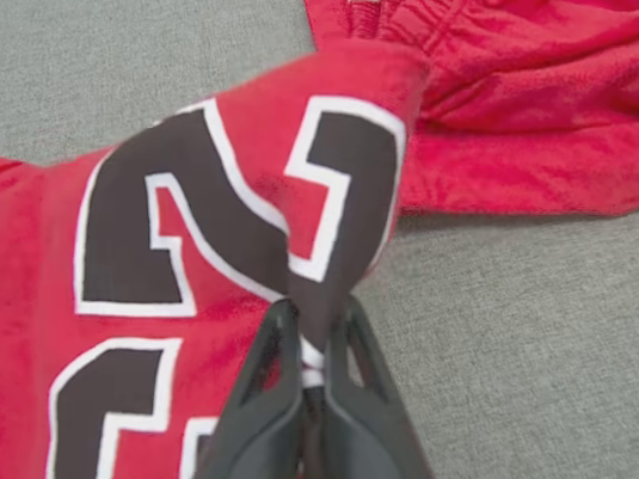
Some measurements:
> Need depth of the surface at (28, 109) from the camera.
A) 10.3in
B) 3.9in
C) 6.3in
A
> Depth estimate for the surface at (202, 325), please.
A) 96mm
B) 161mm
A
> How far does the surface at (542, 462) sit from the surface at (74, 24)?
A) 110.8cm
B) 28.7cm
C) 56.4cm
B
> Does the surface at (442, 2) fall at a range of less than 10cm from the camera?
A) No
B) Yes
A
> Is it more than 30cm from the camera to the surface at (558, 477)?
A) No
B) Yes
A
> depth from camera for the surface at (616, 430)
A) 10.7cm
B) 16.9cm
B
